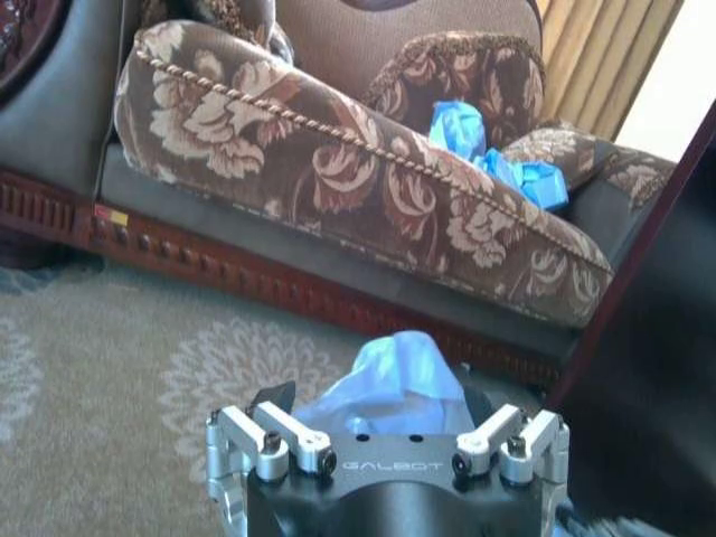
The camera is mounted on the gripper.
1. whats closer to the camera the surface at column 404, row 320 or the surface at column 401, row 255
surface at column 401, row 255
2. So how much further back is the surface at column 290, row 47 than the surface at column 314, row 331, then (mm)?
238
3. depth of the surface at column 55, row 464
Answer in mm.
504
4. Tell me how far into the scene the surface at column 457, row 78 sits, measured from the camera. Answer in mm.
1411
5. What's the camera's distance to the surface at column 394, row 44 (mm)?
1540
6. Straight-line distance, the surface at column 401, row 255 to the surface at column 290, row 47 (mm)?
771
